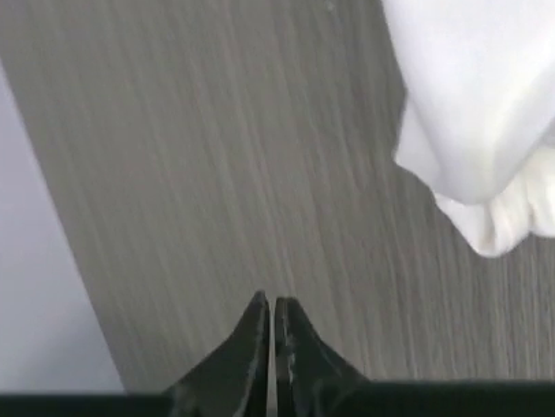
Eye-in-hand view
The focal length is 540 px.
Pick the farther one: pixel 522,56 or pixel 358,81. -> Pixel 358,81 is further away.
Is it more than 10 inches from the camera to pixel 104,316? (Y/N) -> Y.
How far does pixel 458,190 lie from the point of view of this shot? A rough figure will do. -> Looks like 6 inches.
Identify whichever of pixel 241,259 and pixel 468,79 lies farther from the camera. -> That would be pixel 241,259.
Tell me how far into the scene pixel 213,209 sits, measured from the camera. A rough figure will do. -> Around 12 inches.
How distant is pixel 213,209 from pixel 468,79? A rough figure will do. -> Around 7 inches, point to point.
